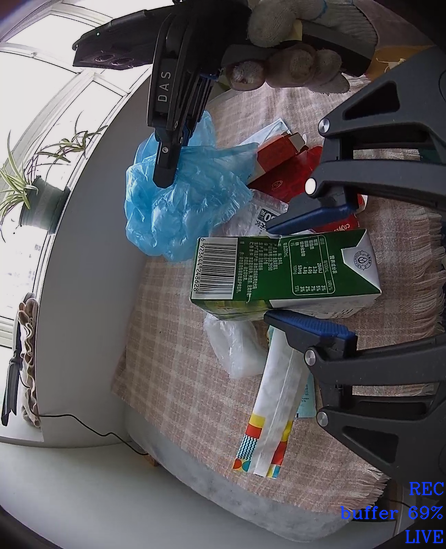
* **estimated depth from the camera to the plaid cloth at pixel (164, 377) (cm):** 27.5
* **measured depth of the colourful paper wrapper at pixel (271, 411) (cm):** 13.3
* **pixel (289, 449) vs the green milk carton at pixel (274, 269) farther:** pixel (289, 449)
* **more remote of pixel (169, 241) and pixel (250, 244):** pixel (169, 241)
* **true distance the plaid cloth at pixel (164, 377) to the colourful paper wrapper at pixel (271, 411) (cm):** 19.1
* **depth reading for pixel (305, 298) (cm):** 9.8
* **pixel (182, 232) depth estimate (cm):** 20.2
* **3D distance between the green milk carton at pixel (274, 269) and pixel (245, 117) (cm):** 34.8
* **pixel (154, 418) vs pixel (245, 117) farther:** pixel (245, 117)
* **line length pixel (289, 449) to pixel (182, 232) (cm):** 23.8
